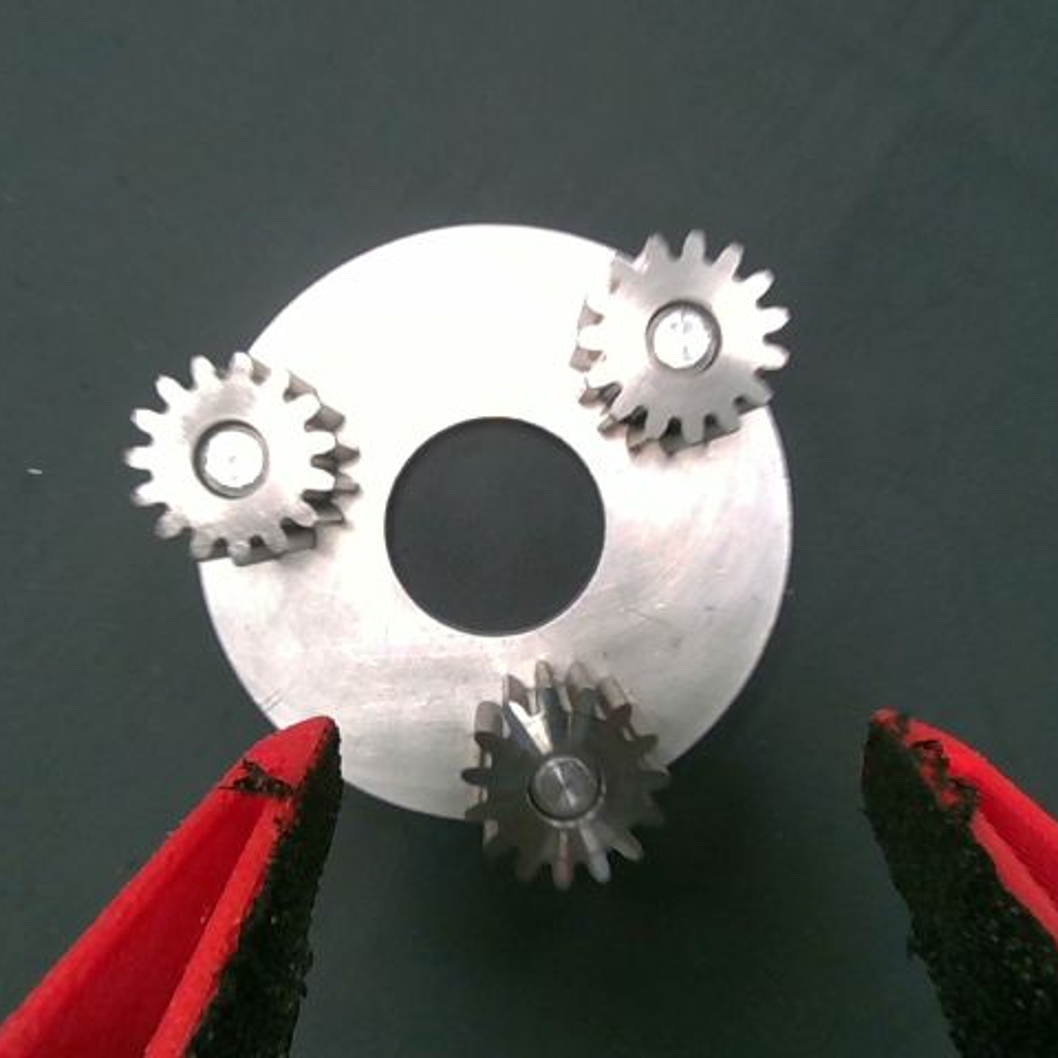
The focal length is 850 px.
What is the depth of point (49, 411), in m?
0.179
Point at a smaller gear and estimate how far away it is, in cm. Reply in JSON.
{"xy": [677, 351], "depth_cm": 16.8}
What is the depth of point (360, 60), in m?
0.182
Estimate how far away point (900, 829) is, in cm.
8.6
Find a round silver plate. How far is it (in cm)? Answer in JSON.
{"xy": [437, 331], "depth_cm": 18.1}
